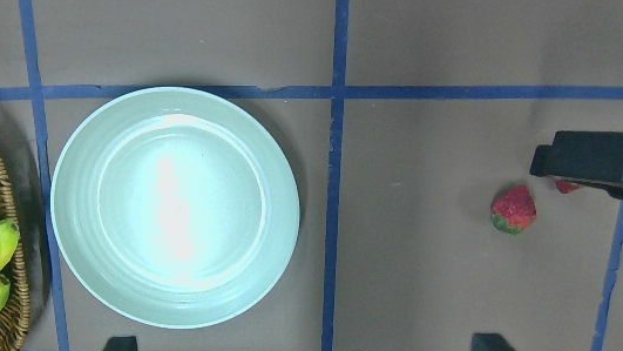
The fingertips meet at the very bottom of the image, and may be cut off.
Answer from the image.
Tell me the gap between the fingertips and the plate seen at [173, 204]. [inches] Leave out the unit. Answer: 12.0
